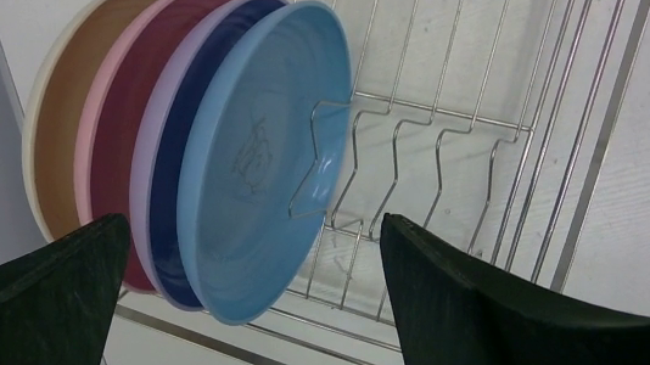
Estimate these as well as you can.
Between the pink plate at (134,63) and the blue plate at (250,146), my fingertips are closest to the pink plate.
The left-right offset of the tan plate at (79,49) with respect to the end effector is 8.7 centimeters to the left.
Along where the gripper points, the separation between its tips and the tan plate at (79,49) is 10.9 centimeters.
